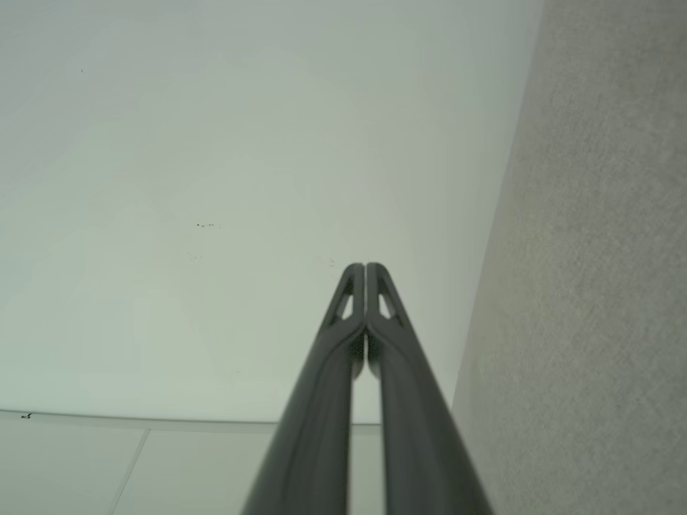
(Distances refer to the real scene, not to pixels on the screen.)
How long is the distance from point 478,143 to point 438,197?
11.4 centimetres

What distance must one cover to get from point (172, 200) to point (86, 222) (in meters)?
0.183

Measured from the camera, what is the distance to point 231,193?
666 millimetres

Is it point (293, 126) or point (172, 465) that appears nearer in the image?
point (293, 126)

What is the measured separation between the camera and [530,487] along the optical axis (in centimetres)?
28.4

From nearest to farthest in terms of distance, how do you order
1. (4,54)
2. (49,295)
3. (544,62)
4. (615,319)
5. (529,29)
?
(615,319) < (544,62) < (529,29) < (4,54) < (49,295)

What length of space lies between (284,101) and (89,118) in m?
0.343

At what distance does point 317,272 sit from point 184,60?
0.439m

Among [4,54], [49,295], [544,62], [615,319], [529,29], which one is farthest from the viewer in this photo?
[49,295]

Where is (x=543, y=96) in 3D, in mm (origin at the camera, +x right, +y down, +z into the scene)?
(163, -132, 271)

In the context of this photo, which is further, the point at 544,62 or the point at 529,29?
the point at 529,29

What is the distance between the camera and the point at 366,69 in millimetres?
526

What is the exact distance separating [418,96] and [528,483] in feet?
1.700

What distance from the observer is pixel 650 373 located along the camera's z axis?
6.43 inches

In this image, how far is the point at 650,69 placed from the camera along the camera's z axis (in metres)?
0.161

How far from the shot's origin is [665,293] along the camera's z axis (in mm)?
155

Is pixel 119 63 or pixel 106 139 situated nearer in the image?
pixel 119 63

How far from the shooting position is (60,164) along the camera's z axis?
2.103ft

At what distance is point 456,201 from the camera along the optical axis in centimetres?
63.7

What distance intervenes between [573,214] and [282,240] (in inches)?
22.19

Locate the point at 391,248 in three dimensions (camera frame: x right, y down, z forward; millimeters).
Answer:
(98, -19, 709)

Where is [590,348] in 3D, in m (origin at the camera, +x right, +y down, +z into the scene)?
(0.155, 0.057, 0.209)

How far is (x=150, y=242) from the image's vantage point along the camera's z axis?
0.700m
